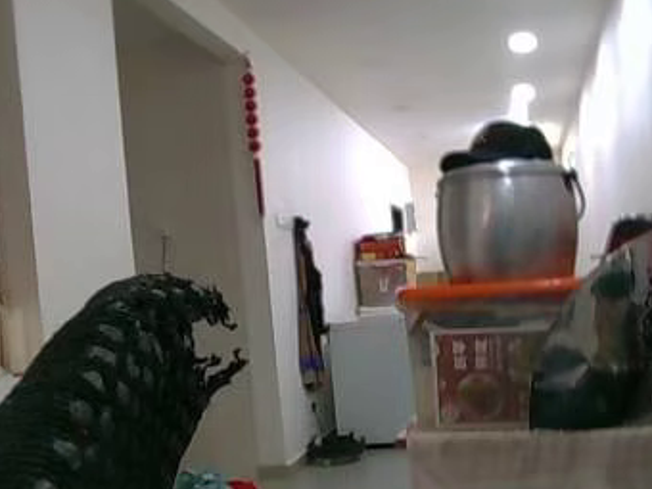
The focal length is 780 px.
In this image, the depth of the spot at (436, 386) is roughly 57.2 in.
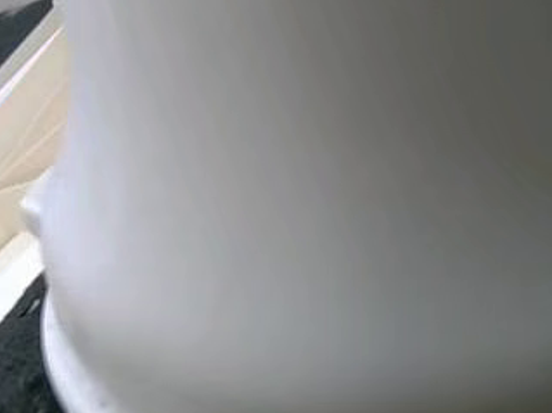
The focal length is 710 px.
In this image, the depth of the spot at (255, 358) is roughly 3.1 in.
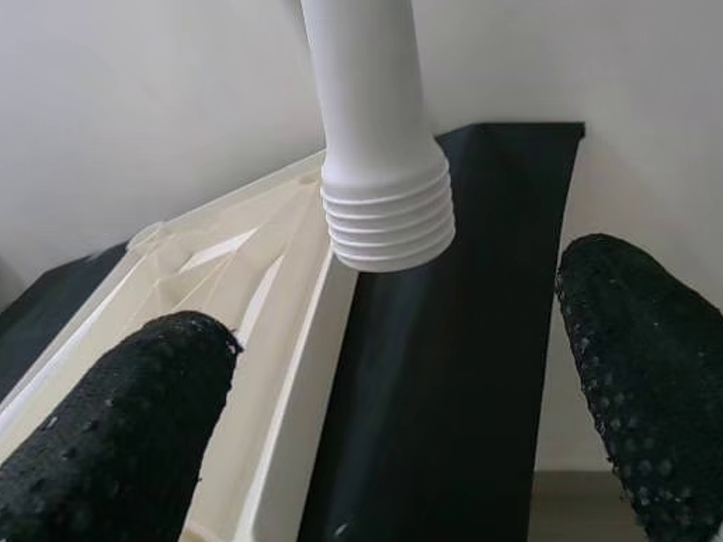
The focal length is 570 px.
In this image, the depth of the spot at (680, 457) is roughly 2.6 in.
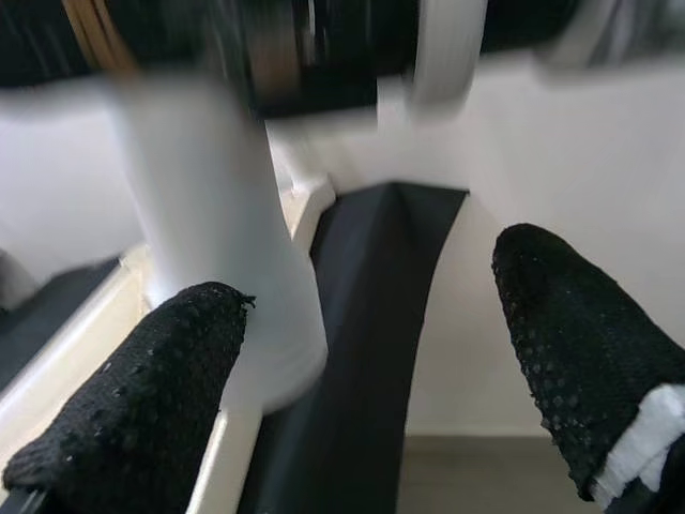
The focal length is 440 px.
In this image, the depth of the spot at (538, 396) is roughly 3.0 in.
